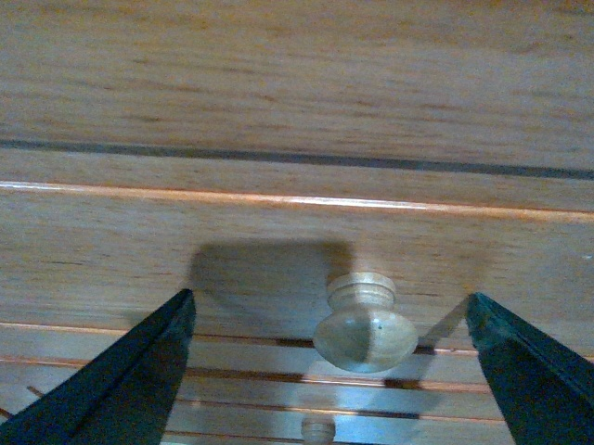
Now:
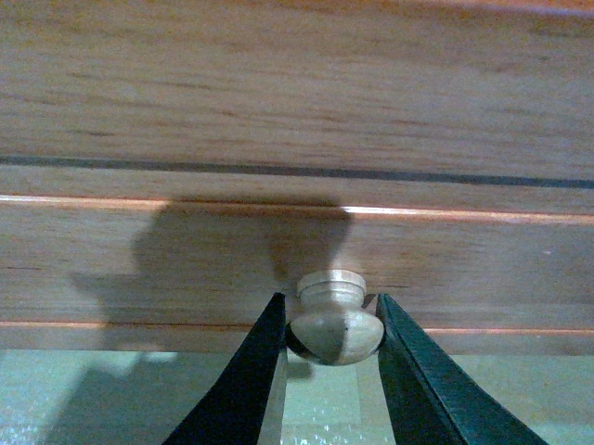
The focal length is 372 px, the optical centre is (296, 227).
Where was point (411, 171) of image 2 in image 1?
moved
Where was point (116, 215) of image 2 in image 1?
moved
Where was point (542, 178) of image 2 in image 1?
moved
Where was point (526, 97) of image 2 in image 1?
moved
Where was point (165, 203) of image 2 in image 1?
moved
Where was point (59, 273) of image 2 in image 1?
moved
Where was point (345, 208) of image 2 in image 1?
moved
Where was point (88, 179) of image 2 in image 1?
moved
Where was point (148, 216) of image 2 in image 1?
moved
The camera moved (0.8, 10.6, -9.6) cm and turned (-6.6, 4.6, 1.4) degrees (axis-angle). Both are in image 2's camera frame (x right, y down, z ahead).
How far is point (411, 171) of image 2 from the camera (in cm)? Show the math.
Same point in image 1: it moved, so can't triangulate
Depth ~ 6.7 cm
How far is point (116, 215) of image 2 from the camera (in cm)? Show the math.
Same point in image 1: it moved, so can't triangulate
Depth ~ 7.4 cm
